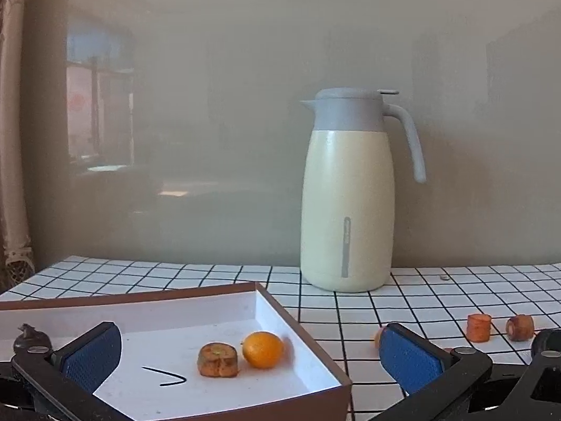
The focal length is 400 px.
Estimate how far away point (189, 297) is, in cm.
42.7
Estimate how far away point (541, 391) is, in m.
0.07
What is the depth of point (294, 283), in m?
0.57
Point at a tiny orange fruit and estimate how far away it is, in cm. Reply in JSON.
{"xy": [262, 346], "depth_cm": 34.3}
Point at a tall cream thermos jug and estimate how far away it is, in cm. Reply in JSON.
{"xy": [350, 179], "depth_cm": 49.3}
